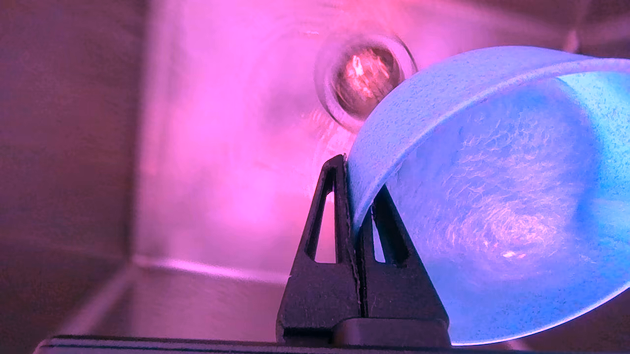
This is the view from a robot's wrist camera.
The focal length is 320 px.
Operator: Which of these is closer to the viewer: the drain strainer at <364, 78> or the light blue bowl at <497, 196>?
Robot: the light blue bowl
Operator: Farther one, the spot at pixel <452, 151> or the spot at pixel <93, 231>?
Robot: the spot at pixel <93, 231>
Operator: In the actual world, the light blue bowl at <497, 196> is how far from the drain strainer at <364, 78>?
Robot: 9.7 in
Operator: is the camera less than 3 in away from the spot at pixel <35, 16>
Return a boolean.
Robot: false
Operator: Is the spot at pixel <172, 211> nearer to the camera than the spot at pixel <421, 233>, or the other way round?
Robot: the spot at pixel <421, 233>
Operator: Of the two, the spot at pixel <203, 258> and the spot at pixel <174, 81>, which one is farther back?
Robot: the spot at pixel <203, 258>
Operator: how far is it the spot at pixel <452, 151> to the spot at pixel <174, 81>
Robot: 11.8 in
